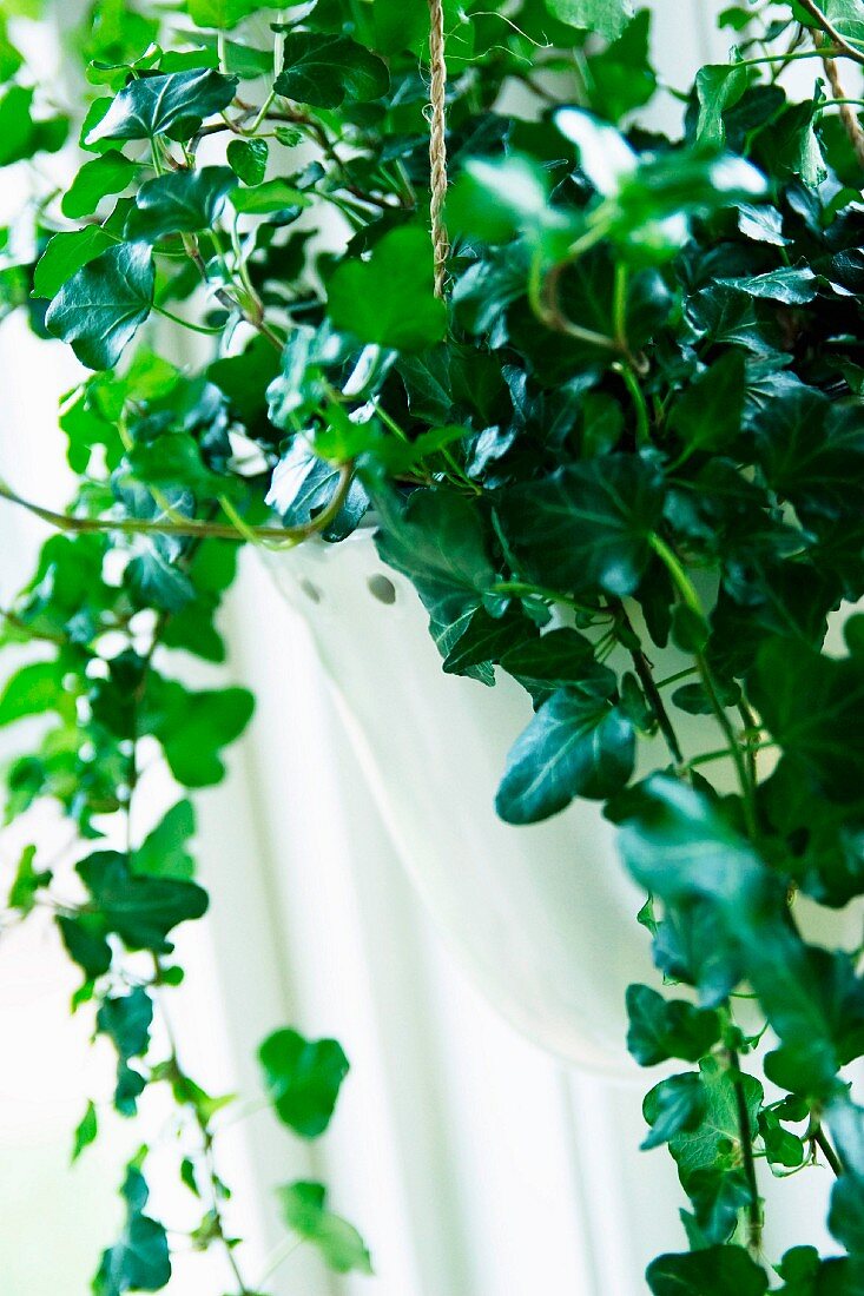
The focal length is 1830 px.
If you stretched a string from the small ivy leaf located at [437, 556] straight to the white ceramic pot located at [450, 819], how long would it be?
~126 millimeters.

The white ceramic pot or the small ivy leaf located at [437, 556]: which one is nearer the camera?
The small ivy leaf.

